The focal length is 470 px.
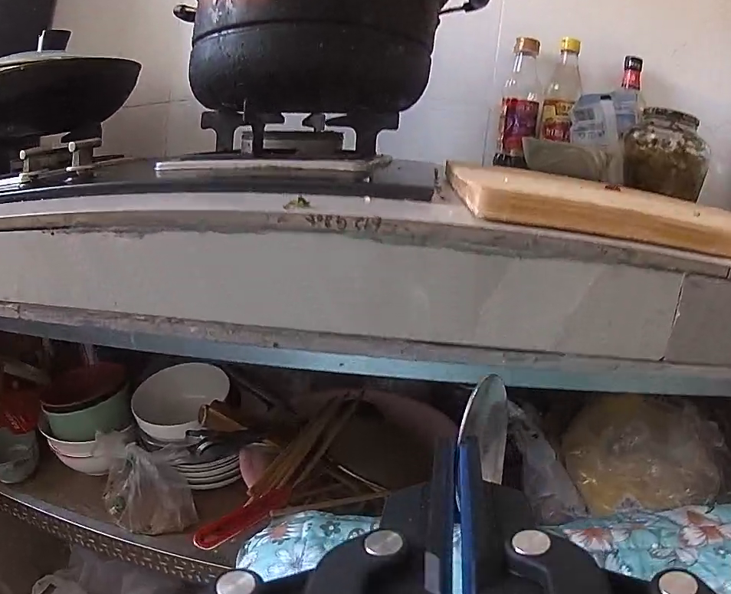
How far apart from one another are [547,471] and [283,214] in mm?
461

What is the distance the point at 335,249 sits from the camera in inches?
9.79

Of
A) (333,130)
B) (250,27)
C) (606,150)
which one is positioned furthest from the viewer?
(606,150)

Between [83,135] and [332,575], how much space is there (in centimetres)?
71.3

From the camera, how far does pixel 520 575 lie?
0.068 m

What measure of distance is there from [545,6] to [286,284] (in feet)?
2.351

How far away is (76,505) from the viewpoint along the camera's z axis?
1.744ft

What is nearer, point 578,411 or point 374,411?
point 578,411

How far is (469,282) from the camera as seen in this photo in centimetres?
24.4

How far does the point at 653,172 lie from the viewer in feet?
1.709

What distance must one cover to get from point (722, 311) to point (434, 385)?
54.0 cm

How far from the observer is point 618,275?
231 mm

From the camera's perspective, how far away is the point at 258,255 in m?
0.255

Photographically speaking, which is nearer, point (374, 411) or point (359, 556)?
point (359, 556)

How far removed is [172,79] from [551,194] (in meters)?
0.818

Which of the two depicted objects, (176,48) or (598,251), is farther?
(176,48)

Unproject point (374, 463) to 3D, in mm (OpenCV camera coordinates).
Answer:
(6, 196, 537)

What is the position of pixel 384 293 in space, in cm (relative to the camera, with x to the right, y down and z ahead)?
(1.0, -0.2, 25.2)

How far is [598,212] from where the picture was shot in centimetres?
23.4

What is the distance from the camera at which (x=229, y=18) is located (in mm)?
375

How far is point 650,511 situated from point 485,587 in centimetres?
45.5

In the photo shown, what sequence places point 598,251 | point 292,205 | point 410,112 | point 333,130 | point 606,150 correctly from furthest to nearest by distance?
1. point 410,112
2. point 606,150
3. point 333,130
4. point 292,205
5. point 598,251

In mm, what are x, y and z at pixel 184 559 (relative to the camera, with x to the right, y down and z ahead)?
(-238, 308, 483)
